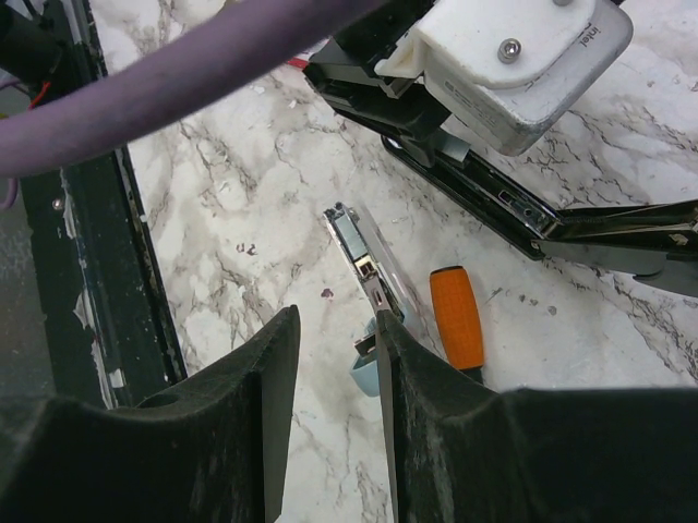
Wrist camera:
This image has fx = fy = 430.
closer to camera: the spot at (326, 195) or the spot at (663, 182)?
The spot at (663, 182)
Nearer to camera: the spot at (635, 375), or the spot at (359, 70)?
The spot at (359, 70)
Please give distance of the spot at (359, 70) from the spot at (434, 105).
Roughly 3.3 cm
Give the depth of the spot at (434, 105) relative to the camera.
Roughly 17.0 cm
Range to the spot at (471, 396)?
Roughly 7.4 cm
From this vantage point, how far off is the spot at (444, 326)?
Roughly 26.5 cm
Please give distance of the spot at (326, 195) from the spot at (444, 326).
Roughly 14.4 cm
